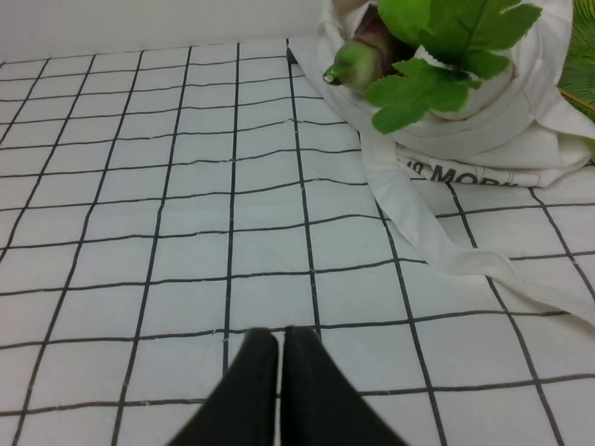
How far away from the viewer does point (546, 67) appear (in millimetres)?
345

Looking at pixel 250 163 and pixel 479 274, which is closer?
pixel 479 274

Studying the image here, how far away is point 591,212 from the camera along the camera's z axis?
0.34 metres

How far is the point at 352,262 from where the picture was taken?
31.6 centimetres

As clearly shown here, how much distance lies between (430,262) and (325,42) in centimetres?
17.6

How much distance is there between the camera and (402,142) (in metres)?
0.36

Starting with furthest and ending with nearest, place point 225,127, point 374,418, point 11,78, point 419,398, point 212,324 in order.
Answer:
1. point 11,78
2. point 225,127
3. point 212,324
4. point 419,398
5. point 374,418

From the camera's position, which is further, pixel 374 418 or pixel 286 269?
pixel 286 269

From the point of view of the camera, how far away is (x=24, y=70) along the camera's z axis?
0.51m

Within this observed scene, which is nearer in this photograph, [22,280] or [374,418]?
[374,418]

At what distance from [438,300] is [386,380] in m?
0.06

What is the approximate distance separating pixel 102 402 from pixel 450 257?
0.19 meters

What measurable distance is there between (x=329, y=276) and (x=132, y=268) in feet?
0.37

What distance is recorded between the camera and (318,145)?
40.4 centimetres

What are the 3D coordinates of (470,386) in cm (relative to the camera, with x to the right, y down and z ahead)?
(7.8, 7.4, 25.7)

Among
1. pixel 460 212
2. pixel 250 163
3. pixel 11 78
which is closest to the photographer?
pixel 460 212

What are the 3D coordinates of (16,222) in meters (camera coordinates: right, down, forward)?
(-0.180, -0.001, 0.352)

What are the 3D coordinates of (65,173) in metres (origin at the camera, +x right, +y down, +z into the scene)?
(-0.165, -0.036, 0.391)

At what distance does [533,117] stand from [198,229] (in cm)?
21.2

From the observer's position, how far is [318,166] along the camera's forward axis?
38.4 centimetres

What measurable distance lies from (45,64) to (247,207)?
29.7 cm

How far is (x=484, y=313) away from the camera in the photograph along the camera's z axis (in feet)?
0.94

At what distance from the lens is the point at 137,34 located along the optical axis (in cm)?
52.2
